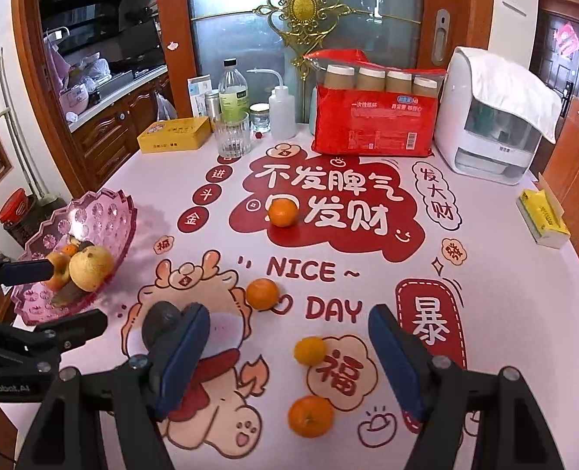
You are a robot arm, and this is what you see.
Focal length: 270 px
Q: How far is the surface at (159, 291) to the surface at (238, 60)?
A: It comes to 61.4 centimetres.
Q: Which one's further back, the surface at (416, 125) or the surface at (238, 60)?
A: The surface at (238, 60) is more distant.
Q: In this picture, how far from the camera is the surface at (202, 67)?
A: The depth is 61.6 centimetres.
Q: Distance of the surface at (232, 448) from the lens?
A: 20.2 centimetres, roughly.
